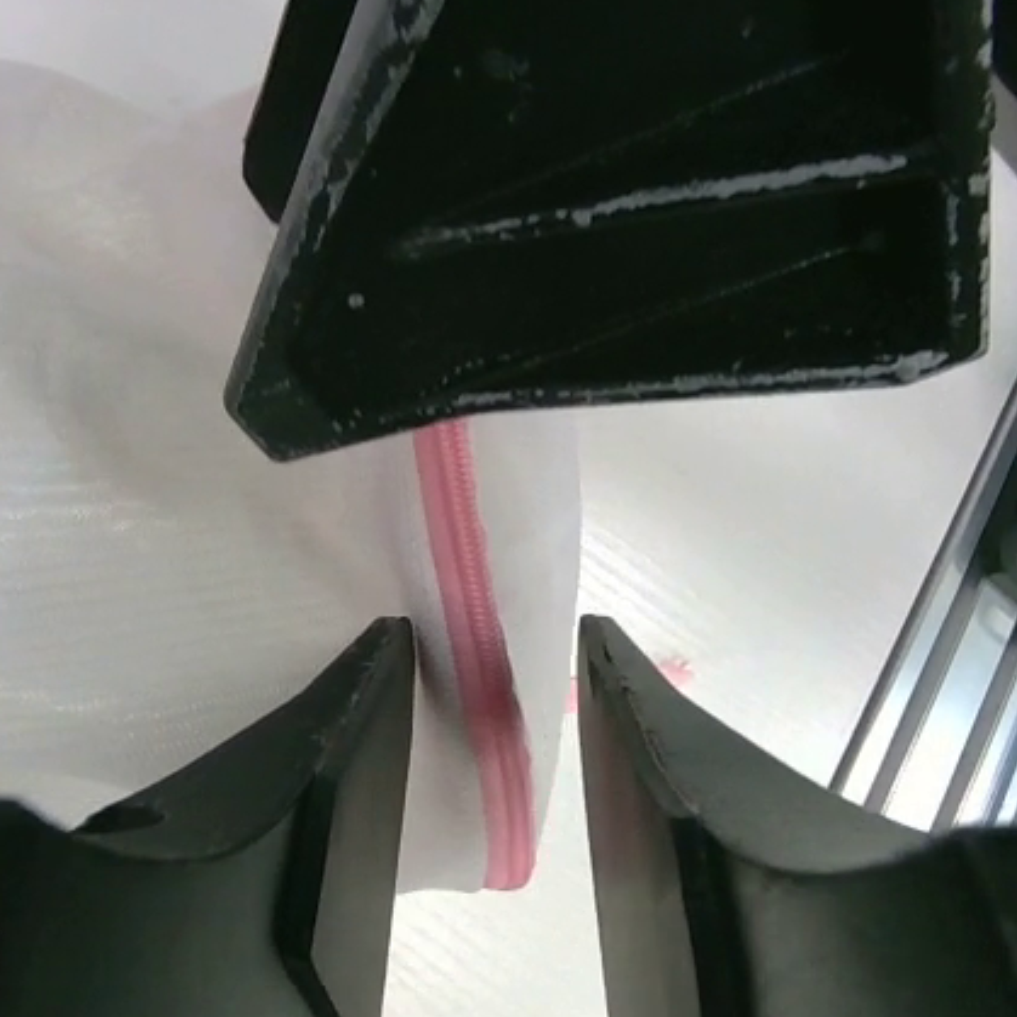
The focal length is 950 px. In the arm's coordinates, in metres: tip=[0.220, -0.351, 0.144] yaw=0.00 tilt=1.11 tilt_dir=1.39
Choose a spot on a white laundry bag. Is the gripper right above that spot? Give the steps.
White laundry bag: pixel (6, 566)
Where the gripper would land: (338, 675)
Error right in the image ≈ -0.088 m
Error up in the image ≈ 0.026 m
Image right, in the arm's axes = (cos(yaw), sin(yaw)) = (cos(0.00), sin(0.00)) = (1.000, 0.000)
Image up, in the arm's axes = (-sin(yaw), cos(yaw)) = (0.000, 1.000)
Move = error right × image right + error up × image up = -0.088 × (1.000, 0.000) + 0.026 × (0.000, 1.000) = (-0.088, 0.026) m
Target = tip + move = (0.220, -0.351) + (-0.088, 0.026) = (0.132, -0.325) m
Distance to move = √((-0.088)² + 0.026²) = 0.092 m
Lined up (within 0.02 m)? 0.092 ≥ 0.02, so no
